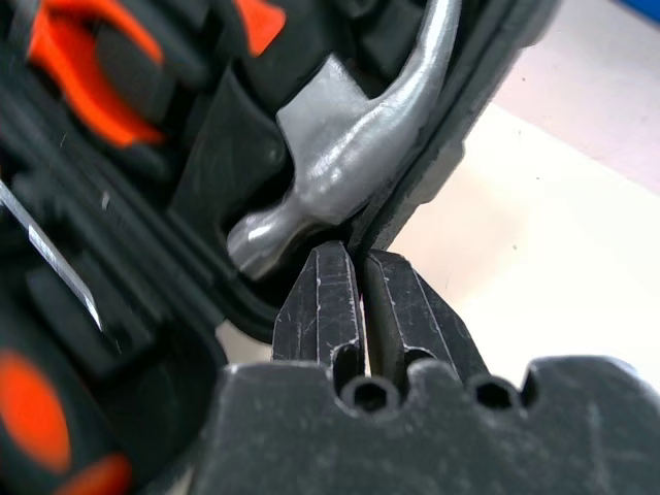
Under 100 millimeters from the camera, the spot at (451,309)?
Yes.

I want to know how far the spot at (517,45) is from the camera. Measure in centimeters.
6.6

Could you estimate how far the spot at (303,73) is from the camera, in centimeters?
8.0

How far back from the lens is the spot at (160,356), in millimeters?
99

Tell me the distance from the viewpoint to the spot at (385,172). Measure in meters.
0.077

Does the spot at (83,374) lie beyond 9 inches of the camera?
No.

